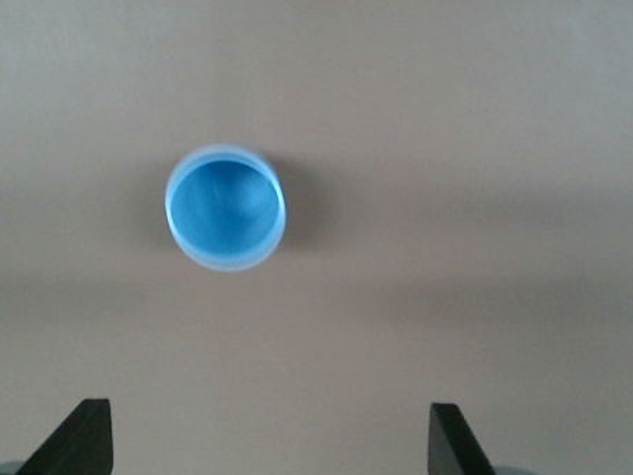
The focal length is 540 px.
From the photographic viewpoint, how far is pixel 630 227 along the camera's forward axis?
0.474 metres

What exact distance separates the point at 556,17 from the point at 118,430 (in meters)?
0.533

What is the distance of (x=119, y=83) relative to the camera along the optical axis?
0.438 meters

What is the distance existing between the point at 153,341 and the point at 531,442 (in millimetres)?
369

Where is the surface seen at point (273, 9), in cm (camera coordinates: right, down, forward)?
(-3.5, -18.3, 42.6)

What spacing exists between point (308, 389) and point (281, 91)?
269mm

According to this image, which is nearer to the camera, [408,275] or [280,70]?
[280,70]

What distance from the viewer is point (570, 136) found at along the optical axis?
0.454 metres

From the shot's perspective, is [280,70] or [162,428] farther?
[162,428]

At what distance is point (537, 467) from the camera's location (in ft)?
1.737

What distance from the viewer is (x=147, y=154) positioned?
0.452 m

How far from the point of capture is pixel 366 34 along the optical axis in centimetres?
43.2

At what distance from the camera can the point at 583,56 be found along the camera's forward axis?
439mm

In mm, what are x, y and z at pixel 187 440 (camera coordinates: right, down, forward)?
(-122, 193, 517)

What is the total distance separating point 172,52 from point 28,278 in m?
0.237

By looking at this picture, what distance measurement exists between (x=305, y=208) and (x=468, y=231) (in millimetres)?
144

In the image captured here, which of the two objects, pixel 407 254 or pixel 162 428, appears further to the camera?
pixel 162 428

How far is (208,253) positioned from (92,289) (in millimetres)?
163

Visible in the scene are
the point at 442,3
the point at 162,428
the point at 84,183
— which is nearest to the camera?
the point at 442,3

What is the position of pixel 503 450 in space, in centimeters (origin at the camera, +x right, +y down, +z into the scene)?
(17.9, 20.4, 52.4)

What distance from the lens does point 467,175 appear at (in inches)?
18.14

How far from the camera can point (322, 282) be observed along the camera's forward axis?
48.2 centimetres

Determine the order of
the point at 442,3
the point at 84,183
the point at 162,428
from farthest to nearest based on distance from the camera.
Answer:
the point at 162,428
the point at 84,183
the point at 442,3
